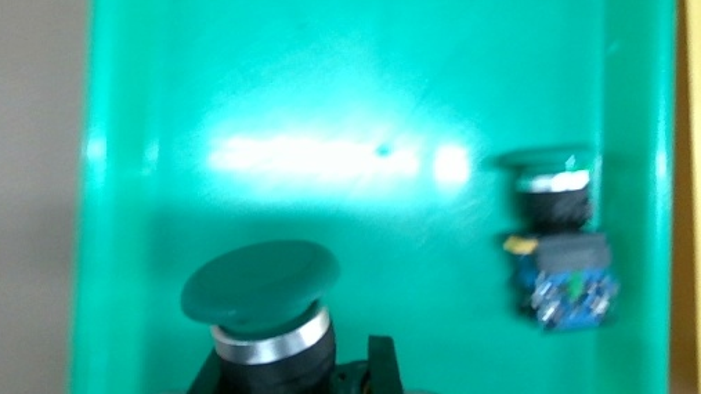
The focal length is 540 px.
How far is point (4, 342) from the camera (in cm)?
23.4
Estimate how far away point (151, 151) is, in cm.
24.1
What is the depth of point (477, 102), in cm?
25.4
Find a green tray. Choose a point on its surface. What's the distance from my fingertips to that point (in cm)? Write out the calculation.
Where the fingertips would meet: at (307, 369), depth ≈ 16.4 cm
Green tray: at (336, 26), depth ≈ 25.1 cm
Ahead = object depth − fingertip depth = 25.1 − 16.4 = 8.7 cm
Right of the fingertips ≈ 0.8 cm
Down from the fingertips ≈ -12.9 cm
Straight-line distance = √(ahead² + right² + down²) = √(8.7² + 0.8² + (-12.9)²) = 15.6 cm
